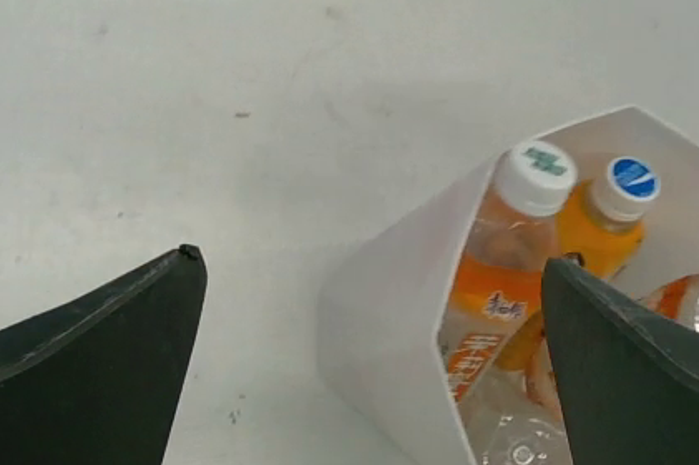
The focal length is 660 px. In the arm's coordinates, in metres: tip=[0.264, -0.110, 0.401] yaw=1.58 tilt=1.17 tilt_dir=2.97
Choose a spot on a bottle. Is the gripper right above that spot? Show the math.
Bottle: pixel (512, 243)
Spot straight below the gripper: (190, 326)
Gap right in the image: about 0.104 m
Gap up in the image: about 0.029 m
Image right, in the arm's axes = (cos(yaw), sin(yaw)) = (cos(1.58), sin(1.58)) = (-0.009, 1.000)
Image up, in the arm's axes = (-sin(yaw), cos(yaw)) = (-1.000, -0.009)
Move = gap right * image right + gap up * image up = 0.104 * (-0.009, 1.000) + 0.029 * (-1.000, -0.009) = (-0.030, 0.104) m
Goal = tip + move = (0.264, -0.110) + (-0.030, 0.104) = (0.234, -0.006) m
Distance to move = sqrt((-0.030)^2 + 0.104^2) = 0.108 m
Lined up (within 0.02 m)? 0.108 >= 0.02, so no
